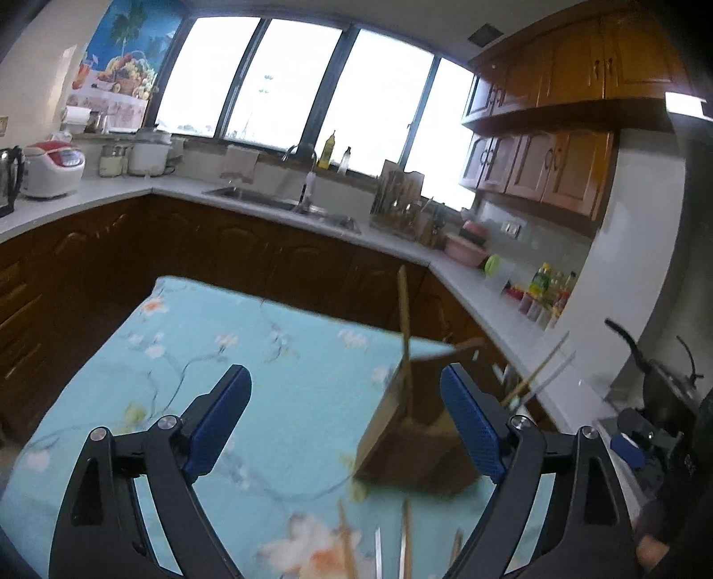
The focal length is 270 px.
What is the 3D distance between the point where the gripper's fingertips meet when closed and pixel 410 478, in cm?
22.1

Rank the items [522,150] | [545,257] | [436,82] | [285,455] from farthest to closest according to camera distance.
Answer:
[436,82] → [545,257] → [522,150] → [285,455]

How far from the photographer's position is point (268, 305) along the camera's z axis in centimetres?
54.3

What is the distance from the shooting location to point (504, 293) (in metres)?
1.195

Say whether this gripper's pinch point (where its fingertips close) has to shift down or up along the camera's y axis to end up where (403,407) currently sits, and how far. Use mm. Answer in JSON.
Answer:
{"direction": "down", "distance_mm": 63}

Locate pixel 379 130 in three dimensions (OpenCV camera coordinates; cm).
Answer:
(25.2, -111.5, 164.8)

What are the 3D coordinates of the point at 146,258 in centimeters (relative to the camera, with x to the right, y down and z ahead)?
(-103.2, -17.8, 116.8)

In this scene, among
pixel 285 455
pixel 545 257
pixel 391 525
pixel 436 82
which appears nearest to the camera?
pixel 391 525

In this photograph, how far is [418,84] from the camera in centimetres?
151.0

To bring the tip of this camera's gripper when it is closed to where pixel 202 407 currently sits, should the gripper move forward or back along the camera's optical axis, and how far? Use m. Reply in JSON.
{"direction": "back", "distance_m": 0.051}

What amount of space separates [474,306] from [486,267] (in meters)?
0.432

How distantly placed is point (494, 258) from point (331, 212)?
100.4cm

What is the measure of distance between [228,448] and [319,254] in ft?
3.403

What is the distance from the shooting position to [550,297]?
98.2 centimetres

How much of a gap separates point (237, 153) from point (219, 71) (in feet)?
2.595

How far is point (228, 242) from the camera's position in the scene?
1.179m

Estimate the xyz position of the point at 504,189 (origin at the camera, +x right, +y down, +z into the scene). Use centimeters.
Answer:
(81.3, -51.7, 114.8)

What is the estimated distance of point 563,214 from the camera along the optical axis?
833 mm

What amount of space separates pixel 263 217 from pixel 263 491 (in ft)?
3.620

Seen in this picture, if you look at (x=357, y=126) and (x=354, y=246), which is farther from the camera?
(x=357, y=126)

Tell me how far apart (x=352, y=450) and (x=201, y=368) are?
0.231m

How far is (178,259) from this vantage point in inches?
46.80

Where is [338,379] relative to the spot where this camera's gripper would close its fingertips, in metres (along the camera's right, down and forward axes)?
(-0.007, 0.102, 0.288)

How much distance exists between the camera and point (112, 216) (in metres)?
0.815

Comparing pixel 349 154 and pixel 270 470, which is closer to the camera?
pixel 270 470

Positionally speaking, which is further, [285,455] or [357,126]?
[357,126]

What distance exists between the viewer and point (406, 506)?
237 mm
